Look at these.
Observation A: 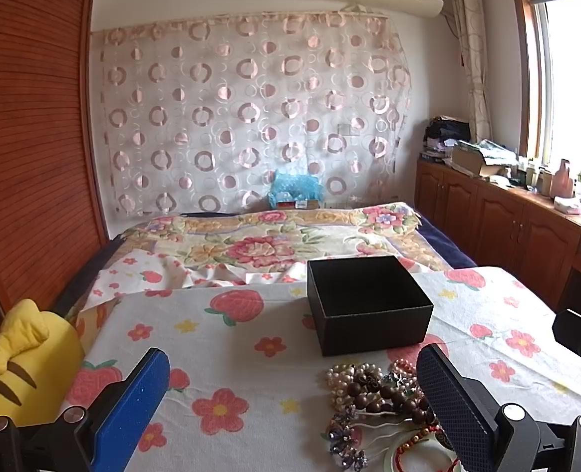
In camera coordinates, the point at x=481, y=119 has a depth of 5.9ft.
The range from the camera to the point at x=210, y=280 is 3.3ft.
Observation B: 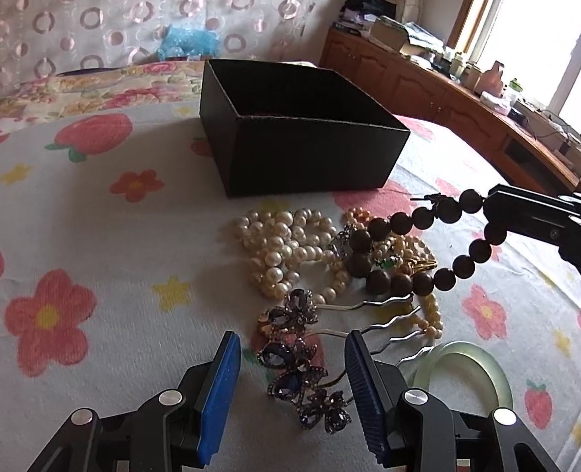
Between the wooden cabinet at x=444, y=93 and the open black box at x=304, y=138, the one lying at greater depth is the wooden cabinet.
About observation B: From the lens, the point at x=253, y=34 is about 5.6ft away.
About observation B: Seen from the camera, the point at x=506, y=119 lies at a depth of 3.5ft.
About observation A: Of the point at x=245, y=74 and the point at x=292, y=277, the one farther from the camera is the point at x=245, y=74.
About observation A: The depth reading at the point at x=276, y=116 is 6.7ft.
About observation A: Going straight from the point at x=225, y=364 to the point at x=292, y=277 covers 2.2ft.
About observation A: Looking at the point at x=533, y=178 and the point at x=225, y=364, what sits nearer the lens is the point at x=225, y=364.
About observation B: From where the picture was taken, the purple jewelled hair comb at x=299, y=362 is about 0.4ft away.
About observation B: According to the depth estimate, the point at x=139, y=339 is 0.4ft from the camera.
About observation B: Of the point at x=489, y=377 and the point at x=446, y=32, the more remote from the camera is the point at x=446, y=32.
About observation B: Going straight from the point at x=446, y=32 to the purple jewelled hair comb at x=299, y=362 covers 7.1ft.
